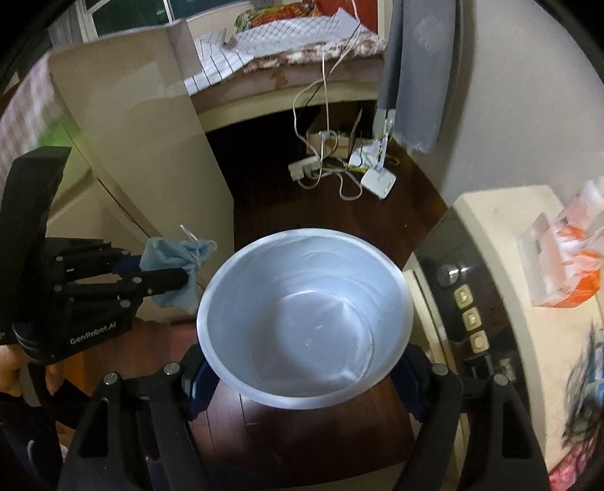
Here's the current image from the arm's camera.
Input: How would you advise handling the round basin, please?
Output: Grip it firmly by the rim and keep it level while moving it.
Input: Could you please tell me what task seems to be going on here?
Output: Someone seems to be using grippers to handle a basin and a small piece of blue cloth or similar material, perhaps for washing.
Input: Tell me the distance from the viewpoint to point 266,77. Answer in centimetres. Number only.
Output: 61.0
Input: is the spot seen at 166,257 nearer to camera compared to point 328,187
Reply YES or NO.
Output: YES
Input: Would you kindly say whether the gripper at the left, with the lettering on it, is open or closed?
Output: Closed on a light blue item
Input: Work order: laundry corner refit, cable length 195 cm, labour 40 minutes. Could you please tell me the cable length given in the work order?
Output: 195 cm
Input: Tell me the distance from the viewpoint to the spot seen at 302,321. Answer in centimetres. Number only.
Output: 12.6
